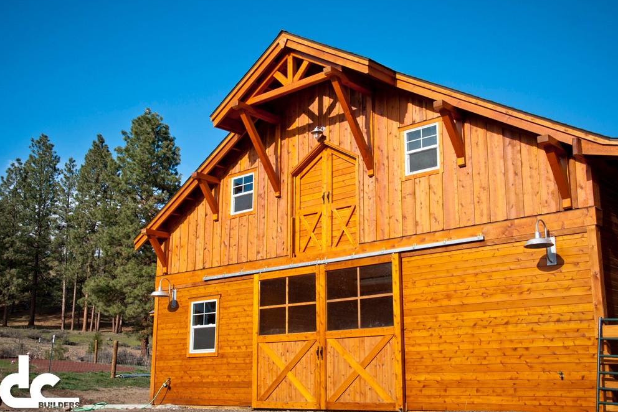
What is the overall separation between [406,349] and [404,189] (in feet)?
10.4

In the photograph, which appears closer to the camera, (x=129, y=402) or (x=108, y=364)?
(x=129, y=402)

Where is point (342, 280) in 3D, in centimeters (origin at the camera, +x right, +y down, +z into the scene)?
(71, 157, 1280)

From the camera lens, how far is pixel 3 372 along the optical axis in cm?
2058

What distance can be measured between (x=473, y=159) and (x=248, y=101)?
5.80 metres

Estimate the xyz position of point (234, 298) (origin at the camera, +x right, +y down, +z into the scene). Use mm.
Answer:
(-1843, 2281, 14889)

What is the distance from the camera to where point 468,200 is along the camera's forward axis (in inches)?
446

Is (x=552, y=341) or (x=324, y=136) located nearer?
(x=552, y=341)

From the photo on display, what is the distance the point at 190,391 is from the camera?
1520 centimetres

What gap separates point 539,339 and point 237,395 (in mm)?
7326

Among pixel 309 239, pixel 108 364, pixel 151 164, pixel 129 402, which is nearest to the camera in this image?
pixel 309 239

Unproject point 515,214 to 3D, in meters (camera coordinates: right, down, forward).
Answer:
(3.65, 0.14, 10.71)

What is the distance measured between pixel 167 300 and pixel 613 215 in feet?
36.9

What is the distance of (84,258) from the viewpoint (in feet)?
177

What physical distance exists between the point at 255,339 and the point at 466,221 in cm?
578

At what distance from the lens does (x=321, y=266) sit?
43.3ft

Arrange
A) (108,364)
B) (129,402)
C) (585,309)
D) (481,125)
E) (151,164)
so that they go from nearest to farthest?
1. (585,309)
2. (481,125)
3. (129,402)
4. (108,364)
5. (151,164)

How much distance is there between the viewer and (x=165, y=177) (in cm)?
3937

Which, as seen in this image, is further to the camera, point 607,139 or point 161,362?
point 161,362

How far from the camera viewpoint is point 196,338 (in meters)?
15.5

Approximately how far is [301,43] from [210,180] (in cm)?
444

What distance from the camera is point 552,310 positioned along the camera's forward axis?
9948mm

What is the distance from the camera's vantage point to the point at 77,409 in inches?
530
